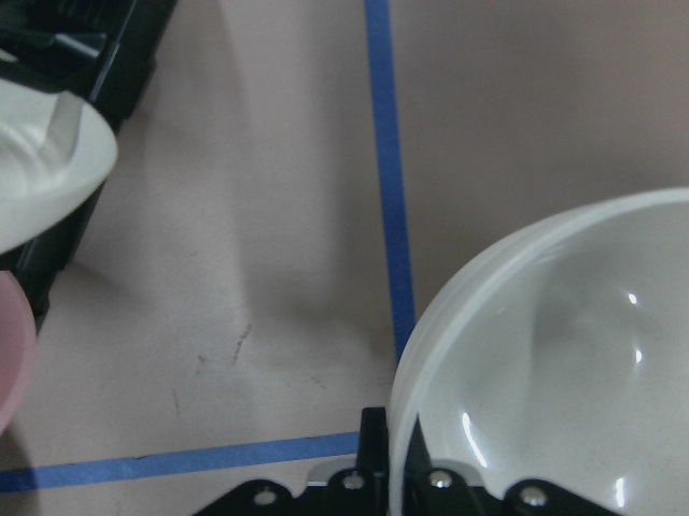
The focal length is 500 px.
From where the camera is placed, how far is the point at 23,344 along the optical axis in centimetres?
15.2

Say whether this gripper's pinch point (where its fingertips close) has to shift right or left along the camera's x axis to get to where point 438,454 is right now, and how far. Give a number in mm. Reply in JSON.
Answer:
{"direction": "right", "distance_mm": 23}

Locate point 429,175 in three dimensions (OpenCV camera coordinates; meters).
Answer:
(0.034, -0.035, 0.208)

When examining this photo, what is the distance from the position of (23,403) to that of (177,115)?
13.7 centimetres

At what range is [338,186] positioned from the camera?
0.677 ft

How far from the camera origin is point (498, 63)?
8.04 inches

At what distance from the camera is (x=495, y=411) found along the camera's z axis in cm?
20.8

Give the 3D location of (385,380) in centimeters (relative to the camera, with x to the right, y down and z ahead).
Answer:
(1.7, 5.2, 21.5)

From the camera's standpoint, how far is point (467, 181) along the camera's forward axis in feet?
0.684

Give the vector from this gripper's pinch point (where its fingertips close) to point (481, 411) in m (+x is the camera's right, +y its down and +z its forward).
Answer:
(0.043, 0.005, 0.047)

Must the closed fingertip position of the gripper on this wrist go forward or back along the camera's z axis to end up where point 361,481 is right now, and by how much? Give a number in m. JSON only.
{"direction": "back", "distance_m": 0.048}

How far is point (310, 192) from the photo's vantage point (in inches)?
8.11

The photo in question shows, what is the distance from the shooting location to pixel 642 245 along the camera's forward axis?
180 mm

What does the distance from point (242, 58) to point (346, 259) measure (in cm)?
9.1

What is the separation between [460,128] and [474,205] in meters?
0.033

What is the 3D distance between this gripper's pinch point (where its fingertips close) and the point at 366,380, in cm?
5.5

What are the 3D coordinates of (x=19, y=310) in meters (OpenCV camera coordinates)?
(-0.108, 0.017, 0.164)

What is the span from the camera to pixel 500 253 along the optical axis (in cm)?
16.4

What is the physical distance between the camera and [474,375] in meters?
0.205

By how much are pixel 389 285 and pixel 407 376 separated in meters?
0.059

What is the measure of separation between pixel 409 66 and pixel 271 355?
0.436 ft

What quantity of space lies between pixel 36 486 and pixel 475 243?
0.215 metres
